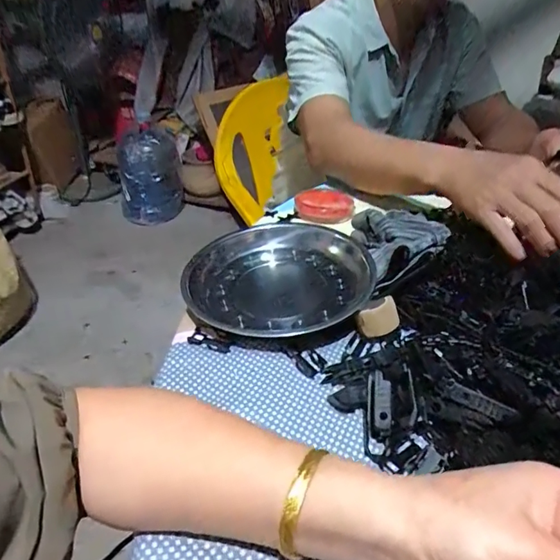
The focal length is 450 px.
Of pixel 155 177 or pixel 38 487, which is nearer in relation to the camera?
pixel 38 487

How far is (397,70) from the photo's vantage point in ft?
2.912

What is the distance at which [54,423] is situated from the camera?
0.800ft

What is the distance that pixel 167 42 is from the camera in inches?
80.54

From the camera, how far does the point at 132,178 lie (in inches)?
97.36

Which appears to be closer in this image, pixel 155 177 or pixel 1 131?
pixel 1 131

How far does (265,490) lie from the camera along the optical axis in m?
0.226

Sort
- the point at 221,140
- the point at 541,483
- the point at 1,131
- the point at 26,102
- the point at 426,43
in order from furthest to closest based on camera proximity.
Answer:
the point at 26,102 > the point at 1,131 > the point at 221,140 > the point at 426,43 > the point at 541,483

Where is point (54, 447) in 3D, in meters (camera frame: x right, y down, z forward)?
(-0.117, 0.087, 0.236)

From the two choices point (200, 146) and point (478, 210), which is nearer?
point (478, 210)

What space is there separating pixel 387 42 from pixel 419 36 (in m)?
0.077

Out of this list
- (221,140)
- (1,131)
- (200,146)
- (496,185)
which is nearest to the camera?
(496,185)

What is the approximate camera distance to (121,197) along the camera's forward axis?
2568 millimetres

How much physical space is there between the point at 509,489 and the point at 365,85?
0.838 m

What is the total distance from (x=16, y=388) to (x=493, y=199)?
470 mm

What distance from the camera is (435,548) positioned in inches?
7.31

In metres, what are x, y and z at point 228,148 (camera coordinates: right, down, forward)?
(-0.146, -0.372, 1.282)

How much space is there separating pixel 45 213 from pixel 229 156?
163.9cm

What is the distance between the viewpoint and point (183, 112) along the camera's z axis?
265.5 centimetres

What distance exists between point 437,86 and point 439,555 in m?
0.971

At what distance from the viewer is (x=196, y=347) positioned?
1.306 ft

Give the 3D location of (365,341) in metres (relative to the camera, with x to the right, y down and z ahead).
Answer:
(0.078, 0.056, 0.411)

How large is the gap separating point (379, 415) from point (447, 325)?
133 mm
